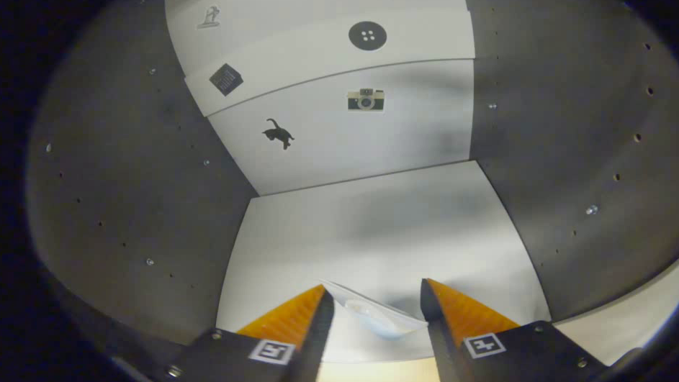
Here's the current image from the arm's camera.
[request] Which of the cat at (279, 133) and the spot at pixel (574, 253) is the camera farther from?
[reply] The cat at (279, 133).
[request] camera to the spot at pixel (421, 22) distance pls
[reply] 6.9 inches.
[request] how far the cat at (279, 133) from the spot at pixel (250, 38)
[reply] 5.8 inches.
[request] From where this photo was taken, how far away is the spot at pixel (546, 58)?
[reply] 3.3 inches.
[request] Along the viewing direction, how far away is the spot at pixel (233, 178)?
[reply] 12.8 inches.
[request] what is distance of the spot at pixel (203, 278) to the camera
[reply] 8.7 inches.
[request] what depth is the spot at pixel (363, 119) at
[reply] 10.7 inches.
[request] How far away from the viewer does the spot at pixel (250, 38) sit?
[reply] 7.8 inches.
